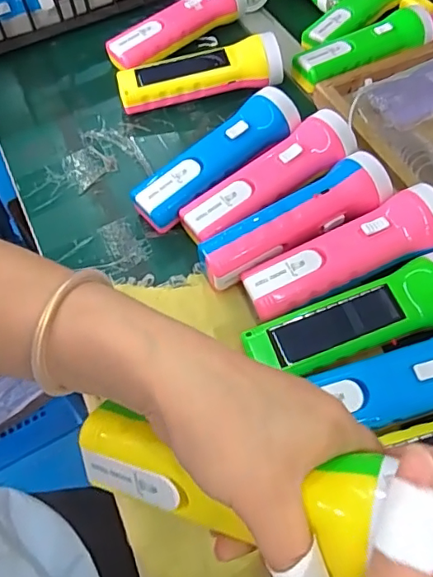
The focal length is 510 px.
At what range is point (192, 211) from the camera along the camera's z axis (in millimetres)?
404

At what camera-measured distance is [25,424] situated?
3.556ft

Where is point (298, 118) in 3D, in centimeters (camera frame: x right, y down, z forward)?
(7.4, -15.5, 43.7)

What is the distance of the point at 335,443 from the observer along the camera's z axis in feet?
0.750

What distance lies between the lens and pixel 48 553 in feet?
1.482

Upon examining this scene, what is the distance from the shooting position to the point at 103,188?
45.8 cm

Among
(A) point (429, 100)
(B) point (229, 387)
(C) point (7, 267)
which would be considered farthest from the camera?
(A) point (429, 100)

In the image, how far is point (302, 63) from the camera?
478 millimetres

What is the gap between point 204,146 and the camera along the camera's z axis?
0.428 metres

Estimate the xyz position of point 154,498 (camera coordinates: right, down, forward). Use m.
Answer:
(-0.028, 0.094, 0.264)

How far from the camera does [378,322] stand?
1.173ft

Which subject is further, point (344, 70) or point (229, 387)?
point (344, 70)

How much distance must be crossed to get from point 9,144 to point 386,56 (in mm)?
398

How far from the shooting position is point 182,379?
21.6cm

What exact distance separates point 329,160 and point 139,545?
0.994 feet

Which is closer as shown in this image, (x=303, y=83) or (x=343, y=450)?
(x=343, y=450)

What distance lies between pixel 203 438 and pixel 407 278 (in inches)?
8.57

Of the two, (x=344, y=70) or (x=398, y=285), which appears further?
(x=344, y=70)

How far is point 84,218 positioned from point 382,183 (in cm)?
25.5

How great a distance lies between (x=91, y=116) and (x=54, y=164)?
67 millimetres

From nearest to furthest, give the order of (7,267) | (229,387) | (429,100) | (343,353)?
(229,387), (7,267), (343,353), (429,100)

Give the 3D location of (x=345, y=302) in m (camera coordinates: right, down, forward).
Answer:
(0.092, 0.007, 0.365)

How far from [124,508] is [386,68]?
45.5 cm
